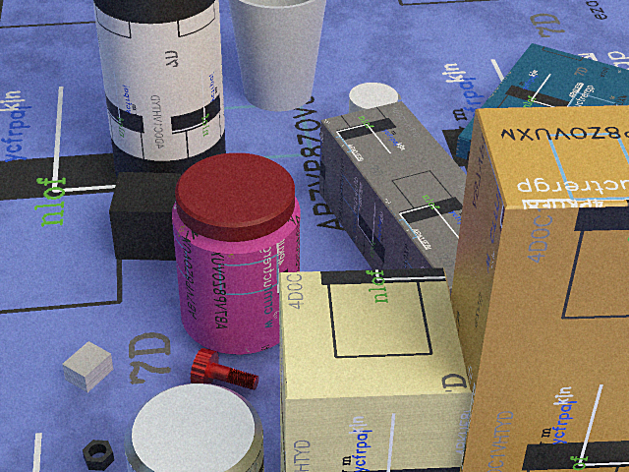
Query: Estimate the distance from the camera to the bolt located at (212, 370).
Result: 69.3 cm
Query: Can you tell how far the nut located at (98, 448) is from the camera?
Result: 66.0 cm
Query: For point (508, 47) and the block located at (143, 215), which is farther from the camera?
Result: Point (508, 47)
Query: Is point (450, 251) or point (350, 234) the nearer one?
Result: Point (450, 251)
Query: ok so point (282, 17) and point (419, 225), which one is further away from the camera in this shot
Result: Point (282, 17)
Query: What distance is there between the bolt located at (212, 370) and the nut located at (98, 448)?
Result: 8.5 cm
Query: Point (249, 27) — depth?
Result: 88.4 cm
